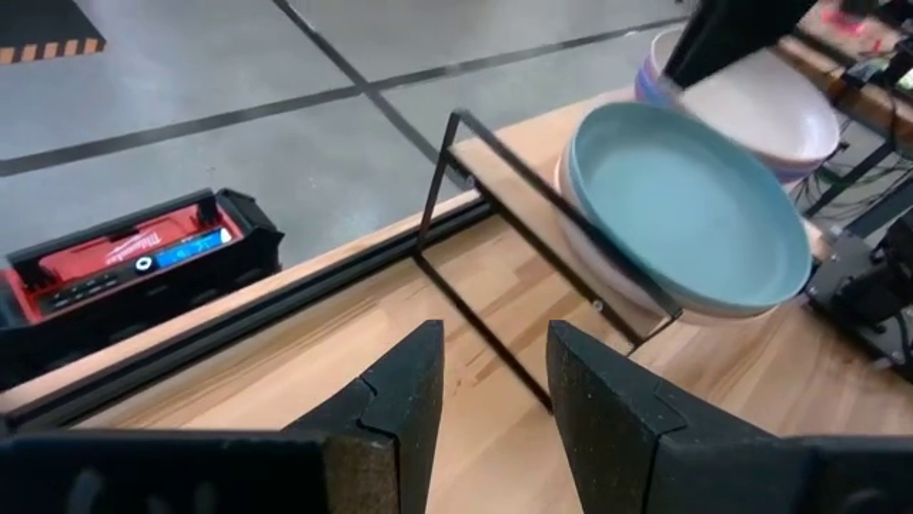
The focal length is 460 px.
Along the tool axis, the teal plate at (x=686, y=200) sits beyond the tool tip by 0.246 metres.
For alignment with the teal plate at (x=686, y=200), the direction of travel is right.
